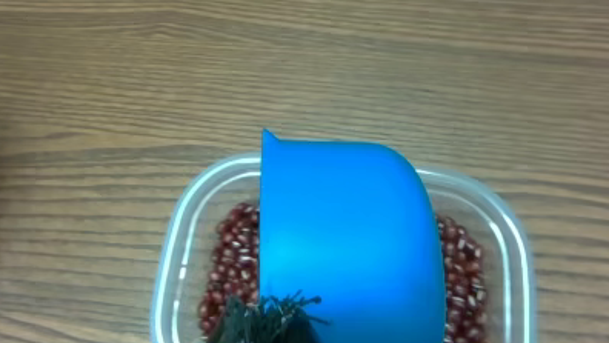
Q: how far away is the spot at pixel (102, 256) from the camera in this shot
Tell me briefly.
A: It's 11.8 inches away.
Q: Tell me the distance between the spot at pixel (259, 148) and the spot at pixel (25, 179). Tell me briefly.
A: approx 6.2 inches
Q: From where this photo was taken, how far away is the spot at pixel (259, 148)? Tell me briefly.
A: Depth: 12.4 inches.
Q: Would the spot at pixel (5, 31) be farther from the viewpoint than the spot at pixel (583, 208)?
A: Yes.
